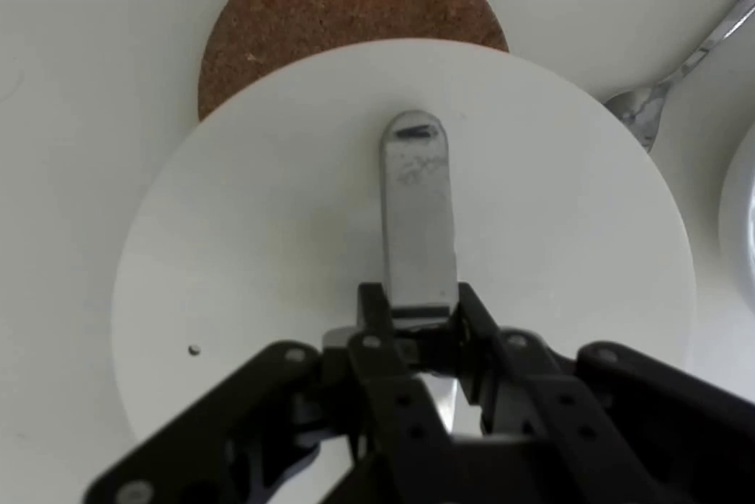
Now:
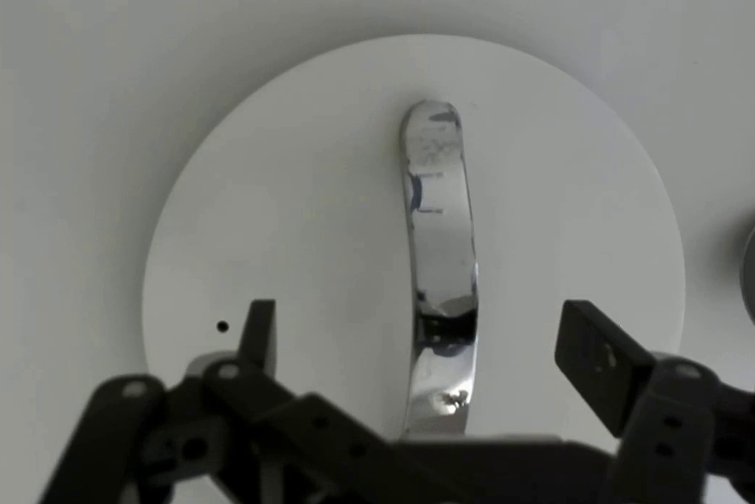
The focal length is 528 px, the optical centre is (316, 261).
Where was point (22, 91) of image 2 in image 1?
out of view
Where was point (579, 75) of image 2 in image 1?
out of view
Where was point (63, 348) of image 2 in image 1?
[145, 57]
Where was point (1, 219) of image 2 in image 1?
out of view
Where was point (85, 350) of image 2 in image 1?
[159, 62]
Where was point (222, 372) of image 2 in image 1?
on the gripper
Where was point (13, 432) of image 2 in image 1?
[96, 107]
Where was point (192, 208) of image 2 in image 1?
out of view
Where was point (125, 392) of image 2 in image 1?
on the gripper
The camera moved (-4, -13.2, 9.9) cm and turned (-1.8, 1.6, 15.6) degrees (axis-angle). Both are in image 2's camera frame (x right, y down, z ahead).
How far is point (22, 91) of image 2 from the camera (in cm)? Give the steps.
In image 1: out of view, so can't triangulate
Depth by eye ≈ 18.9 cm
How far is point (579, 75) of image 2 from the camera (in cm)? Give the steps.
In image 1: out of view, so can't triangulate
Depth by eye ≈ 19.5 cm
